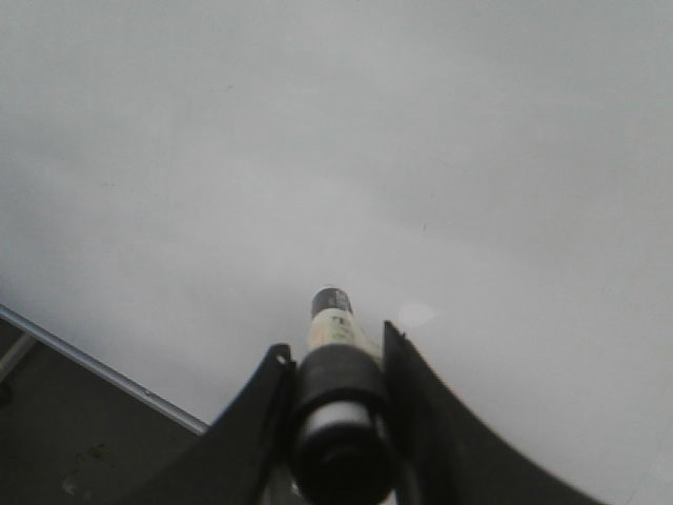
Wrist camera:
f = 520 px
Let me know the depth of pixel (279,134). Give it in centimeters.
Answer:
31.5 cm
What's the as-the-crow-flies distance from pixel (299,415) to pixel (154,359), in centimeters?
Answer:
40.9 cm
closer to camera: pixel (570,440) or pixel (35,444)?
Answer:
Pixel (570,440)
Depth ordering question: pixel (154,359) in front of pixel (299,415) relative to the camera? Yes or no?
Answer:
No
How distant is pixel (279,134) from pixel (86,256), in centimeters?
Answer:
22.8 cm
